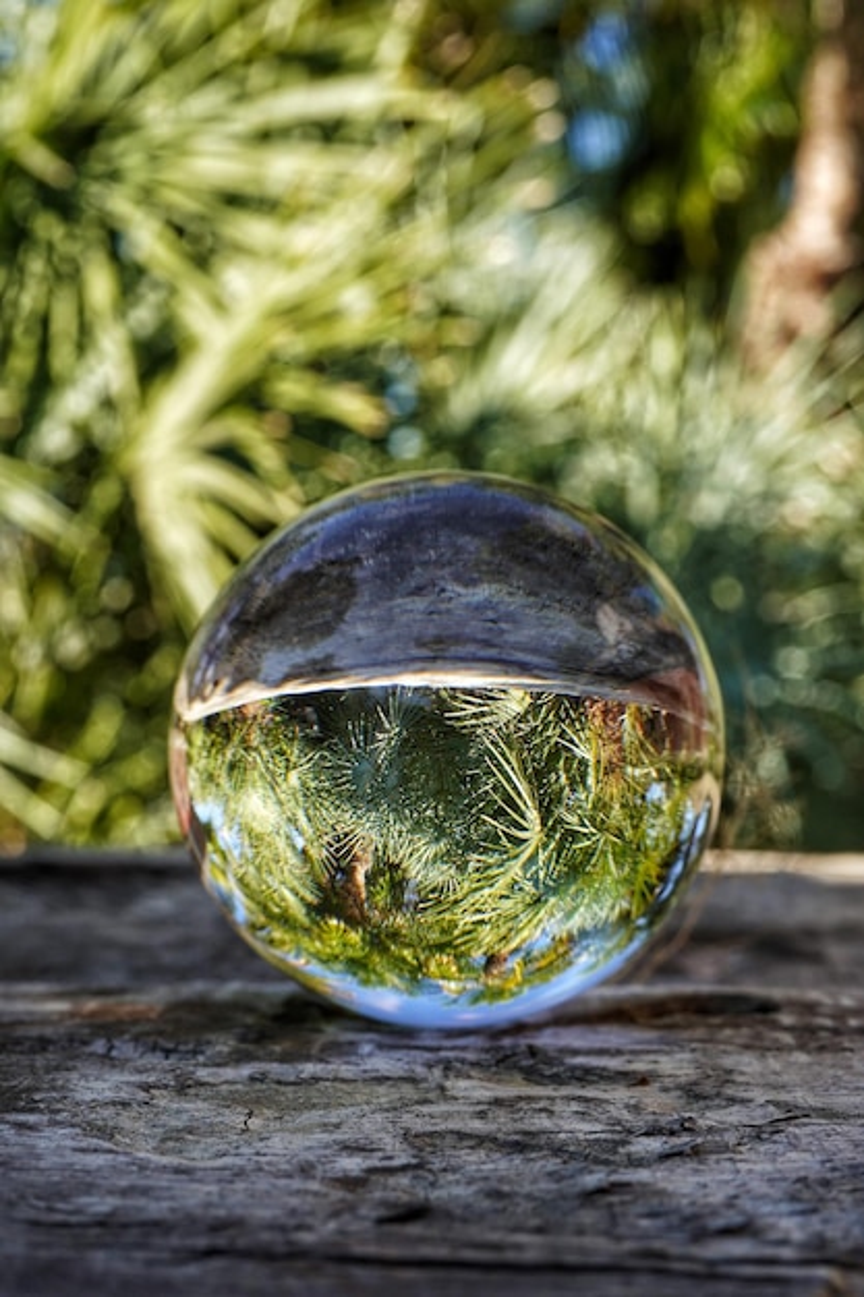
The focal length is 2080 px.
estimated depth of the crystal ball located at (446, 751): 29.0 centimetres.
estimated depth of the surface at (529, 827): 29.2 centimetres.
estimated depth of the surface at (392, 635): 29.5 centimetres.
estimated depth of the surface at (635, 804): 30.2 centimetres.
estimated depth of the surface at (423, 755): 29.0 centimetres.
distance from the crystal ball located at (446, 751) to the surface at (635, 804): 3.1 centimetres.
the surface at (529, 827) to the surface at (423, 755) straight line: 1.8 centimetres.
